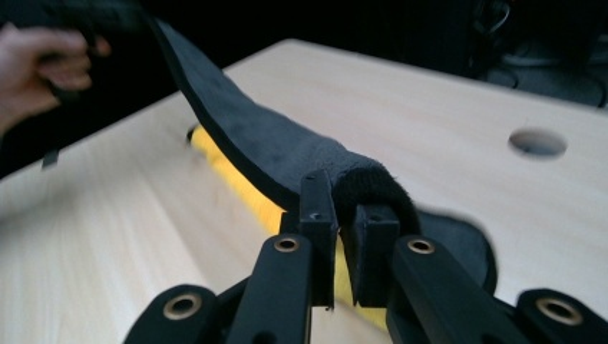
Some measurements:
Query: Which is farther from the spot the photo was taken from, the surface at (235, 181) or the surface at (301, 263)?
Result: The surface at (235, 181)
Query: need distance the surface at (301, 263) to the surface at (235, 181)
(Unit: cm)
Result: ~30.9 centimetres
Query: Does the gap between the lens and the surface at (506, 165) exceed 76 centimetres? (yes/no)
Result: No
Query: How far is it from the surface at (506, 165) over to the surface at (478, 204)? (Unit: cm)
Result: ~6.2 centimetres
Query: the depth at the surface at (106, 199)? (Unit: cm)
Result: ~39.7 centimetres
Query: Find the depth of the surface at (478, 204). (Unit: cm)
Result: ~28.0 centimetres
